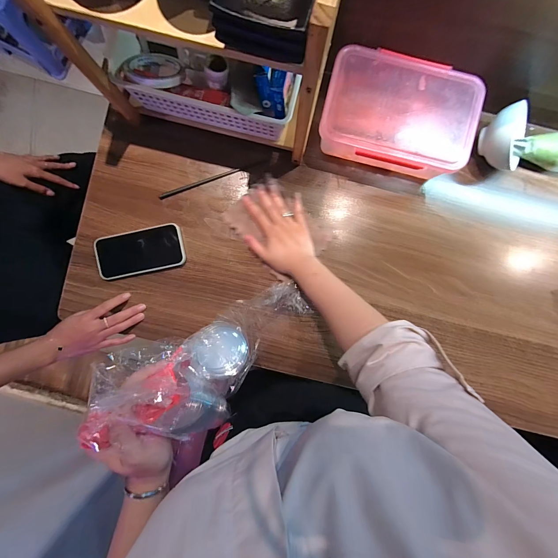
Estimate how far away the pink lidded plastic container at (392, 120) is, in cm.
49.6
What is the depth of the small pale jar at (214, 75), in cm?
44.2
